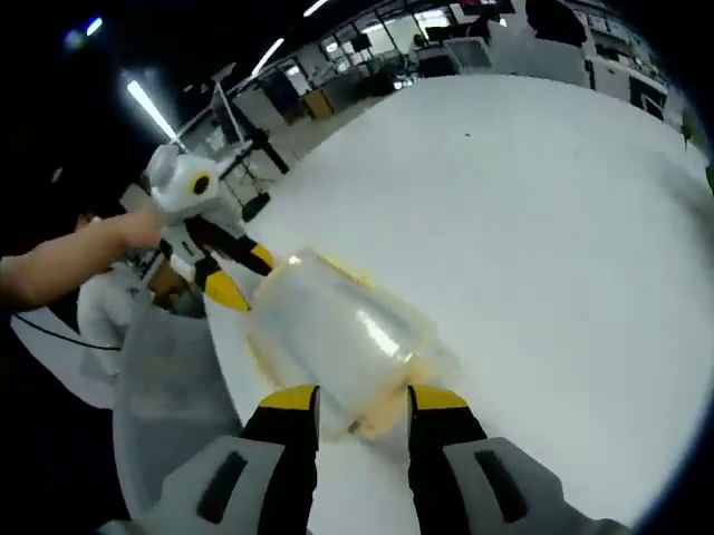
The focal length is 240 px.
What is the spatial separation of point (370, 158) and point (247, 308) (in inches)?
15.66

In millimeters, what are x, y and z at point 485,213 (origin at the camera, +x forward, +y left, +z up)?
(250, -150, 73)

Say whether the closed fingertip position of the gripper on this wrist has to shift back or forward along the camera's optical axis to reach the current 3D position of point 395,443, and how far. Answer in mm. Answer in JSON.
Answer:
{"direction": "forward", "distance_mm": 34}

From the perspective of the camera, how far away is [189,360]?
308 mm

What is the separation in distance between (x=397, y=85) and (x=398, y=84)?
0.112ft

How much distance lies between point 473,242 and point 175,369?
1.520 feet

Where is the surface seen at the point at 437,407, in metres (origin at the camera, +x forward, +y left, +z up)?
(0.083, -0.032, -0.055)

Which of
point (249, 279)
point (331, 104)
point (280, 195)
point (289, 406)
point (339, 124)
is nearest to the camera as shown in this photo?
point (289, 406)

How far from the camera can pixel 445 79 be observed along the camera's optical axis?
26.93 inches

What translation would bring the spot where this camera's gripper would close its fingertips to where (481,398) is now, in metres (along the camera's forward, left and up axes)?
(0.026, -0.086, -0.045)

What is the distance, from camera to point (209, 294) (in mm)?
195

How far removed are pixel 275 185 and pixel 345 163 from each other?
0.27m

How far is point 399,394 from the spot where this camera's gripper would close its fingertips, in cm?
7.6

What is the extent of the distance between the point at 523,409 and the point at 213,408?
15.04 inches

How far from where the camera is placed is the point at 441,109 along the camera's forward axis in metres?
0.48

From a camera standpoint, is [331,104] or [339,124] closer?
[339,124]

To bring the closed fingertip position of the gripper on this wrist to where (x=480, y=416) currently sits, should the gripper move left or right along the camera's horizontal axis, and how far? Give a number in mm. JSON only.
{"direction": "right", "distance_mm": 84}

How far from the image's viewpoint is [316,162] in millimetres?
598

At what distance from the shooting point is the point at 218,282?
0.20 meters

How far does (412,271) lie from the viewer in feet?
0.84

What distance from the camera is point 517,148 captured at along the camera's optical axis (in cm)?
28.6

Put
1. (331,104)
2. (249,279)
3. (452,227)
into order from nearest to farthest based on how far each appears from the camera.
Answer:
1. (452,227)
2. (249,279)
3. (331,104)

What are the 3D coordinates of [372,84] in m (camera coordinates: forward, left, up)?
(3.605, -0.224, 3.808)

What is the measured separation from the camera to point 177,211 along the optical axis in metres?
0.19

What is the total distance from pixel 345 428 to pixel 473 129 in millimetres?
523

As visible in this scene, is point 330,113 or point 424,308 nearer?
point 424,308

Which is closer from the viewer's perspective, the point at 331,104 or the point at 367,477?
the point at 367,477
